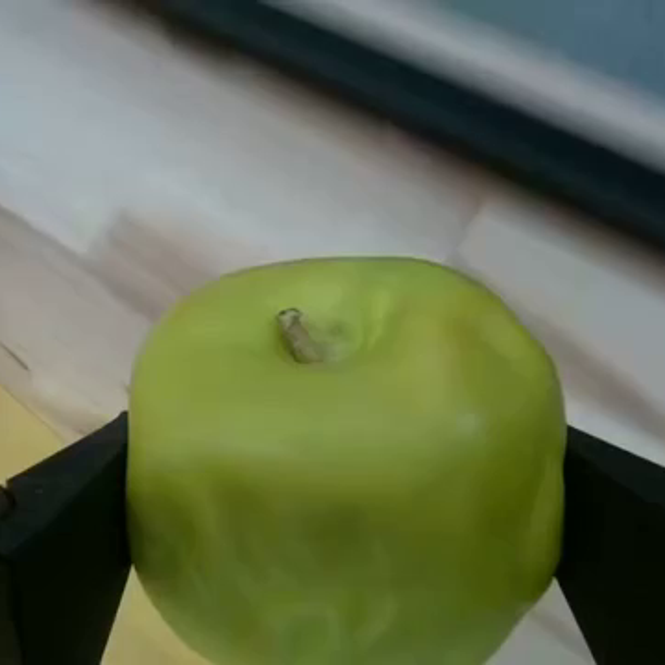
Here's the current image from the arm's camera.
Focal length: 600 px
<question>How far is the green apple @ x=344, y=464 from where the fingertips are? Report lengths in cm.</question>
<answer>3.7</answer>
